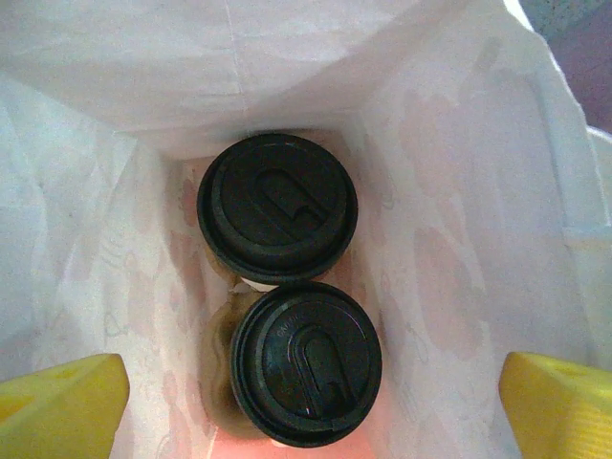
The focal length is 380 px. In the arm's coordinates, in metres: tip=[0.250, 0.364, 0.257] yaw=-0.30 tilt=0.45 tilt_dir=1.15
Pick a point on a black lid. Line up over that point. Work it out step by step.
Black lid: at (307, 360)
Where the gripper would land: (300, 295)
Offset right in the image ~ 0.003 m
Offset up in the image ~ -0.033 m
Image right, in the arm's axes = (cos(yaw), sin(yaw)) = (cos(-0.30), sin(-0.30)) = (0.955, -0.296)
Image up, in the arm's axes = (-sin(yaw), cos(yaw)) = (0.296, 0.955)
Move = offset right * image right + offset up * image up = 0.003 * (0.955, -0.296) + (-0.033) * (0.296, 0.955) = (-0.007, -0.032) m
New position = tip + move = (0.250, 0.364) + (-0.007, -0.032) = (0.243, 0.332) m
Distance to move = sqrt((-0.007)**2 + (-0.032)**2) = 0.033 m
Already lined up (within 0.02 m)? 0.033 >= 0.02, so no
